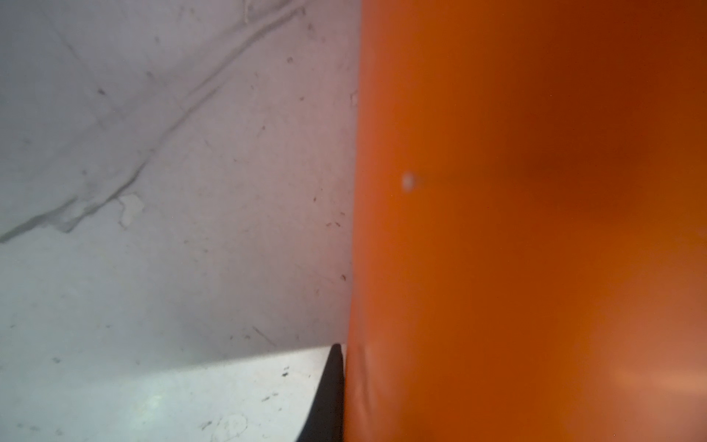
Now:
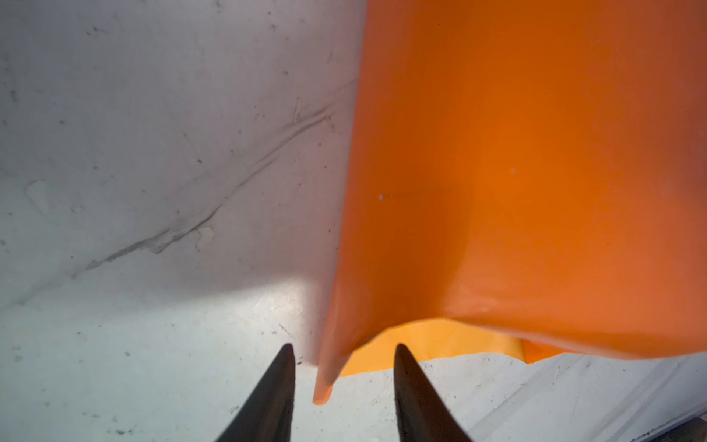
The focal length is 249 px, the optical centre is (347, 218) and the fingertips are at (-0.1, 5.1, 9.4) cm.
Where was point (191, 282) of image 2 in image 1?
[122, 272]
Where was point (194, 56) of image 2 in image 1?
out of view
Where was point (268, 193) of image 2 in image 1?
[216, 142]
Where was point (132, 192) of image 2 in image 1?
[10, 143]
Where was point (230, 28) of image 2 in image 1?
out of view
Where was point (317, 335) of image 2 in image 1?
[306, 341]
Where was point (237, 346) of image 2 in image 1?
[199, 353]
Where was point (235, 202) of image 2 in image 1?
[167, 156]
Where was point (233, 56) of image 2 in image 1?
out of view
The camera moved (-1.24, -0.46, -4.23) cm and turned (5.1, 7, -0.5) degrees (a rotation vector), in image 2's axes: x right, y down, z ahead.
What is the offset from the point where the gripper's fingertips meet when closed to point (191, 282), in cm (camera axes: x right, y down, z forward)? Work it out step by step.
Match in image 1: (122, 272)
Lens distortion: small
Without the rotation = (122, 272) rotated by (-5.1, -7, 0.5) degrees = (52, 302)
Parallax in x = 52 − 191 = -139 px
Pixels from centre = 52 − 347 = -295 px
Depth = (focal length × move right − pixels from centre × move ahead) ÷ parallax = (249 × (-1.24) − (-295) × (-4.23)) ÷ (-139) = (-308.76 − 1247.85) ÷ (-139) = -1556.61 ÷ (-139) = 11.2 cm
Right of the camera ≈ -7.0 cm
Down from the camera ≈ 2.7 cm
From the fingertips = (right, down, depth) − fingertips = (-7.0, 2.7, 11.2) − (-0.1, 5.1, 9.4) = (-6.9, -2.4, 1.8) cm
If I closed now, would that point be between the fingertips? no
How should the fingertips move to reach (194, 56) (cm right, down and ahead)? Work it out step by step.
Match in image 1: out of view, so can't triangulate
Depth by eye ≈ 9.5 cm
Right of the camera ≈ -5.8 cm
Down from the camera ≈ -5.8 cm
From the fingertips = (right, down, depth) − fingertips = (-5.8, -5.8, 9.5) − (-0.1, 5.1, 9.4) = (-5.7, -10.9, 0.1) cm
If I closed now, would that point be between the fingertips? no
